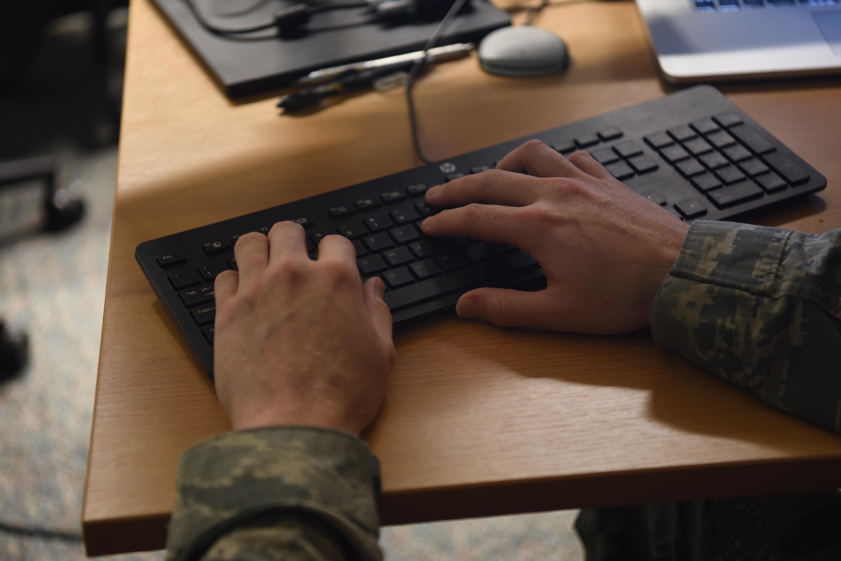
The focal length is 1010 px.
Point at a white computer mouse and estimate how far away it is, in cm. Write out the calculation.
Position in the image: (522, 52)
Endpoints: (478, 50), (567, 53)
Apparent size = sqrt((567 - 478)^2 + (53 - 50)^2) = 89 px
Actual size ≈ 8.0 cm
Distance = focal length * actual size / apparent size = 1010 * 8.0 / 89 = 90.8 cm
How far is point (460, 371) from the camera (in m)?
0.64
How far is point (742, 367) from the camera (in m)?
0.61
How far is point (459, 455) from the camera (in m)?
0.59
